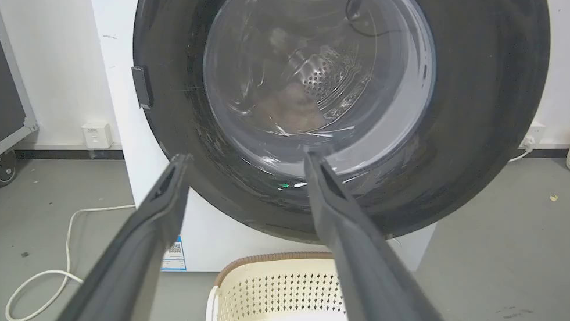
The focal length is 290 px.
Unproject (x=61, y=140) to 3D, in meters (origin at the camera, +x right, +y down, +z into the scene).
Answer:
(-0.906, -0.078, 1.037)

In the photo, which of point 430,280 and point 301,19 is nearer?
point 301,19

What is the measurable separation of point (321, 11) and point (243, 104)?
0.623 feet

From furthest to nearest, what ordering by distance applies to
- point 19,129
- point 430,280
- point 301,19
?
1. point 19,129
2. point 430,280
3. point 301,19

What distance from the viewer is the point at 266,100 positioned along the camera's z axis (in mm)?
488

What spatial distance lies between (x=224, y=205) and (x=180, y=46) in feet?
0.884

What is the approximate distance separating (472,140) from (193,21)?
0.403m

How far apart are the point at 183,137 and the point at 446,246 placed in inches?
29.62

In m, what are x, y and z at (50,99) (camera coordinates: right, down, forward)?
(-0.883, -0.229, 0.948)

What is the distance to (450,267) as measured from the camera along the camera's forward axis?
75.9 centimetres

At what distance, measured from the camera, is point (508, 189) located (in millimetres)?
1054

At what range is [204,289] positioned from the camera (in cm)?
64.1

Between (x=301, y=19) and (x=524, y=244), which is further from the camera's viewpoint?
(x=524, y=244)

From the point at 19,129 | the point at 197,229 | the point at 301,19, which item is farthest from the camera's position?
the point at 19,129

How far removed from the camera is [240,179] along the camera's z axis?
48.5 cm

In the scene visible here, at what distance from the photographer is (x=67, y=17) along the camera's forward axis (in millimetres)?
816

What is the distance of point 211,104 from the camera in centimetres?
45.6

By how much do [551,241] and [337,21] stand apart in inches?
35.38

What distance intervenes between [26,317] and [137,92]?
0.574 metres

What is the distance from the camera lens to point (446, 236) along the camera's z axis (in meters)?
0.848

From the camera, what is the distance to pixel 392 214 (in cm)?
43.4

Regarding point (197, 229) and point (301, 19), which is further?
point (197, 229)

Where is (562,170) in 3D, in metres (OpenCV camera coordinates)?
(1.071, 0.036, 1.172)
